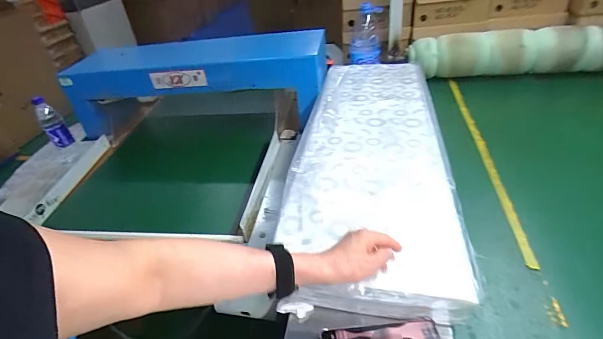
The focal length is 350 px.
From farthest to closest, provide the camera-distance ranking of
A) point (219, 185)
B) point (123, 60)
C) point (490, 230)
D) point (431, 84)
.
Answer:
point (431, 84)
point (123, 60)
point (219, 185)
point (490, 230)

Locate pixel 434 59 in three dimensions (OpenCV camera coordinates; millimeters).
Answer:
(466, -389, 1269)

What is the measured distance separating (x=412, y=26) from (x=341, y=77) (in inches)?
17.99

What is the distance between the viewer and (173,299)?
1.171 feet

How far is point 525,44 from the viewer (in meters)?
1.227

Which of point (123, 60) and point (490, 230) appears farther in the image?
point (123, 60)

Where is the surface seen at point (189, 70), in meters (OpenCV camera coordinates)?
(-0.338, -0.296, 1.044)

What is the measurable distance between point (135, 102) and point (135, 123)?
0.099 metres

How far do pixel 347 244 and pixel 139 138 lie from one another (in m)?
1.264

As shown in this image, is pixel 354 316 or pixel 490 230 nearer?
pixel 354 316

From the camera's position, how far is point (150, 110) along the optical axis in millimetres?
1470

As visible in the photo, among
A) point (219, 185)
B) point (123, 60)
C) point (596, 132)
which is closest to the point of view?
point (219, 185)

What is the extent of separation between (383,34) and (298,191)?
0.932m

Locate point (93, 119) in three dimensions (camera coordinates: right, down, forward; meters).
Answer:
(-0.723, -0.174, 1.191)

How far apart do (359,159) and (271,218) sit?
0.246m

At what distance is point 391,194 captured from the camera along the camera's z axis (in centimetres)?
65.7

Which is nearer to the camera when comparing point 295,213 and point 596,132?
point 295,213

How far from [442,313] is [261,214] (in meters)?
0.465

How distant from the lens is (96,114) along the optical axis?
46.12 inches

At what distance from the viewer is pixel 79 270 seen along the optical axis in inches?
9.69

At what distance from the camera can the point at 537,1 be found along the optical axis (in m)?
1.364

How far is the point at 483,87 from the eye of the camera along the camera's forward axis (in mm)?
1312

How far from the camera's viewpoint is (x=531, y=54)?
1.239m
